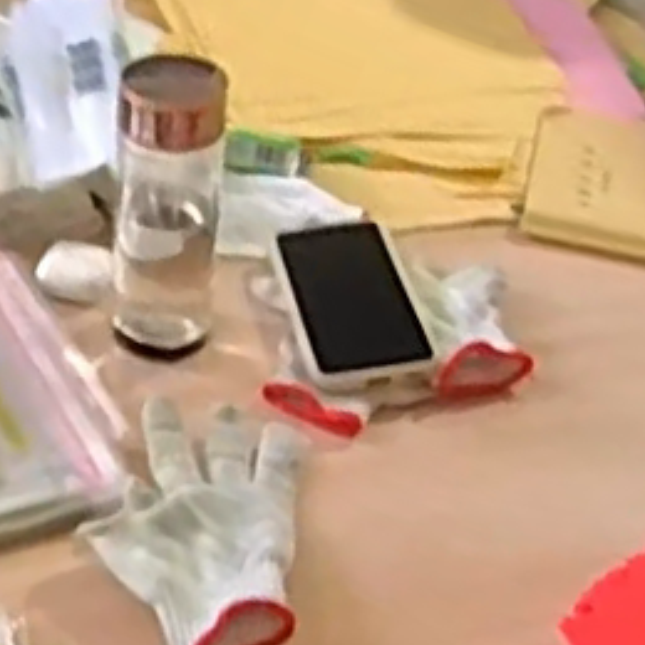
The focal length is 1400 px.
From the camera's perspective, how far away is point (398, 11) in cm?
126.8

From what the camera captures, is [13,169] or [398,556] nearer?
[398,556]

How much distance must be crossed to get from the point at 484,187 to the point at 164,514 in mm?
450

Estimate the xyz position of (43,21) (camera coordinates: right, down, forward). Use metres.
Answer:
(-0.226, -0.245, 1.117)

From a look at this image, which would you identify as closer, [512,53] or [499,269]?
[499,269]

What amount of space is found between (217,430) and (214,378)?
0.07 meters

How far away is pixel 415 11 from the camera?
127.3 centimetres

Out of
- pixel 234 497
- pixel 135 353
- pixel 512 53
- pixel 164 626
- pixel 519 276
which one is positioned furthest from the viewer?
pixel 512 53

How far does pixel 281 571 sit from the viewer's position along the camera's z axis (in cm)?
73.0

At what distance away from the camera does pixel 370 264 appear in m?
0.95

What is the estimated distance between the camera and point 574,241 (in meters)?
1.04

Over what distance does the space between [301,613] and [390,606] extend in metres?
0.05

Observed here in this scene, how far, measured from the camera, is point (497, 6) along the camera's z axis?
1.29m

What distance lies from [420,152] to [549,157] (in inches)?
4.05

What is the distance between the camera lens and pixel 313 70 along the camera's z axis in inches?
46.71

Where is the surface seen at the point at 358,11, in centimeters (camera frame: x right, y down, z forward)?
(3.2, -27.9, 125.6)

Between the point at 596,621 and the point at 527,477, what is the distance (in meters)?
0.21

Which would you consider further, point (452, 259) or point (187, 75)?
point (452, 259)

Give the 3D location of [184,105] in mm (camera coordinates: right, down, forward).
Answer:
(-79, -125, 801)

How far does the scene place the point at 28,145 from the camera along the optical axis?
98.4 cm

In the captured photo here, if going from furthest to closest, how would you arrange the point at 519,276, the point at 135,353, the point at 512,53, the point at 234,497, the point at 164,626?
the point at 512,53, the point at 519,276, the point at 135,353, the point at 234,497, the point at 164,626

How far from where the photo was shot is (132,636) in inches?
28.00

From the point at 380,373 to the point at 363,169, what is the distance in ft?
0.86
